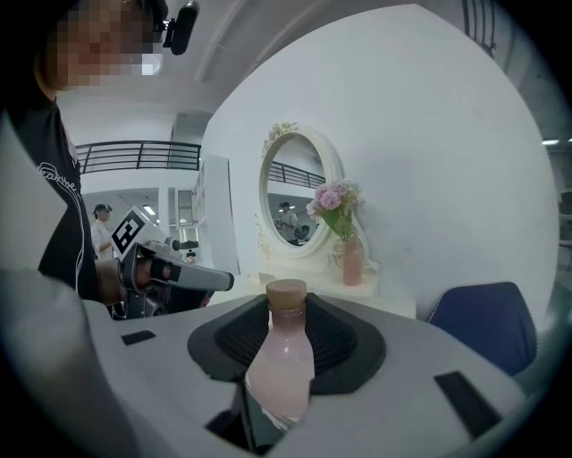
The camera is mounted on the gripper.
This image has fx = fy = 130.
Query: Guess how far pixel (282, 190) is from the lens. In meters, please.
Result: That's 0.732 m.
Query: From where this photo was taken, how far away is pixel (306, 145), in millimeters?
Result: I'd say 566 mm.
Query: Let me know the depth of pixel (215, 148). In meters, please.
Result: The camera is 1.709 m from pixel (215, 148).
